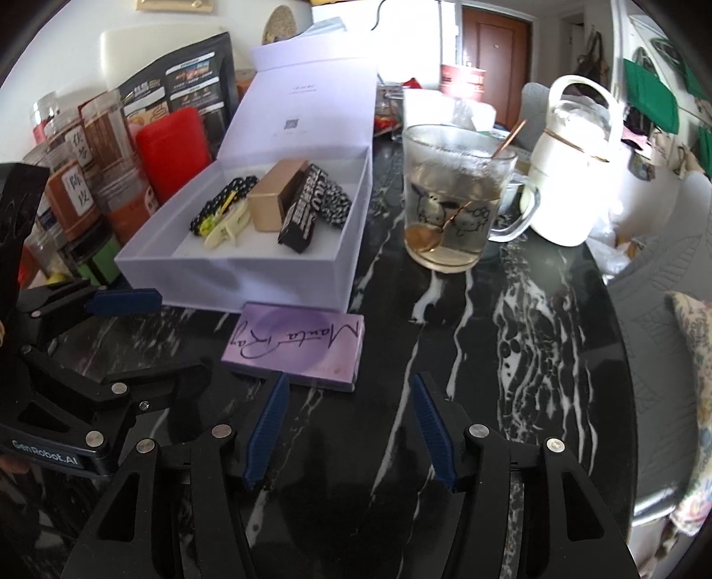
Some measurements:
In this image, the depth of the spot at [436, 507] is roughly 0.113 m.
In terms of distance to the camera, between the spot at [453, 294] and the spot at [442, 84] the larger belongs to the spot at [442, 84].
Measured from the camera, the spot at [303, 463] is 0.135 m away.
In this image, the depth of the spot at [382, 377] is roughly 0.169 m.
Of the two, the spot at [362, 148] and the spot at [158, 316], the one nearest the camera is the spot at [158, 316].
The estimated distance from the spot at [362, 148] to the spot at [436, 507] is 0.351 m.
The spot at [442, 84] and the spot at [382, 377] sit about 0.487 m from each other.
